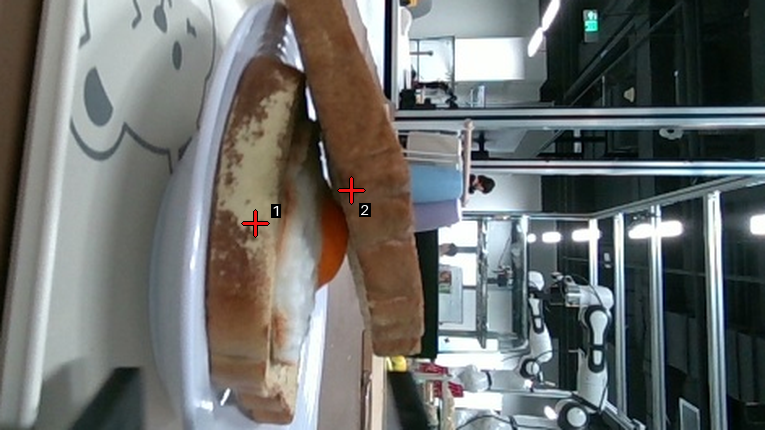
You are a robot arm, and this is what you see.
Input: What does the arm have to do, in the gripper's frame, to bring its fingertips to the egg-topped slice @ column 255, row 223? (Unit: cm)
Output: 0.2 cm left, 4.9 cm up, 1.5 cm forward
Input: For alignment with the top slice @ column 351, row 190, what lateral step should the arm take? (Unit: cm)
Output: 2.5 cm right
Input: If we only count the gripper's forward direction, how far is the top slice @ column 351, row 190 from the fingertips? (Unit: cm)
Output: About 1.8 cm
